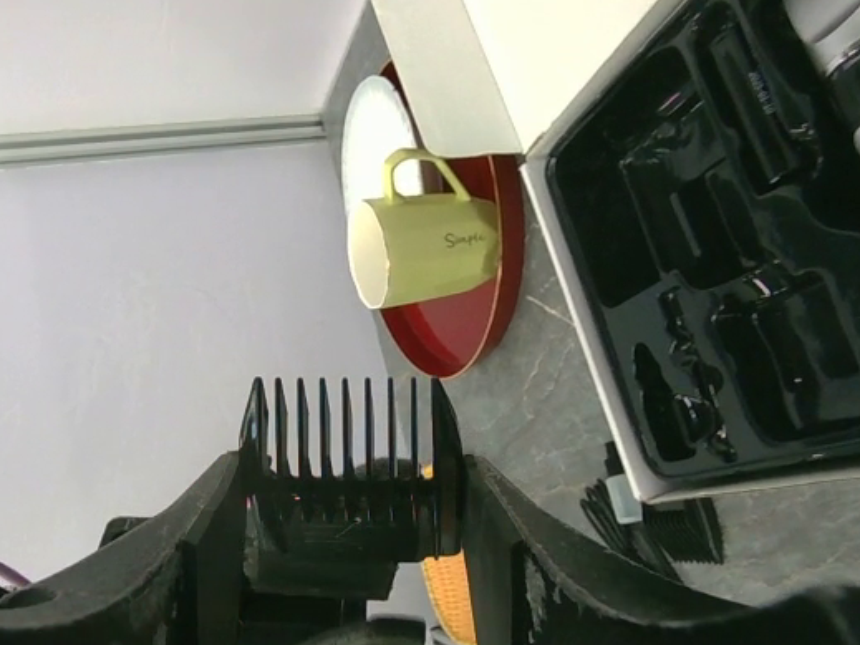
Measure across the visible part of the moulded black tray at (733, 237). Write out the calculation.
Physical size: about 19.2 cm
Opposite edges: (661, 34), (815, 460)
Size in pixels = sqrt((815 - 661)^2 + (460 - 34)^2) = 453 px
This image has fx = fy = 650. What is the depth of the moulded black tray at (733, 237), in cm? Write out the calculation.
Depth = focal length * physical size / size in pixels = 650 * 19.2 / 453 = 27.5 cm
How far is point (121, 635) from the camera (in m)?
0.061
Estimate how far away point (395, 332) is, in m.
0.713
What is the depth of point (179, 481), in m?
0.808
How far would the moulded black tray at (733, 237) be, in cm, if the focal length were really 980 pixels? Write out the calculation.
Depth = focal length * physical size / size in pixels = 980 * 19.2 / 453 = 41.5 cm
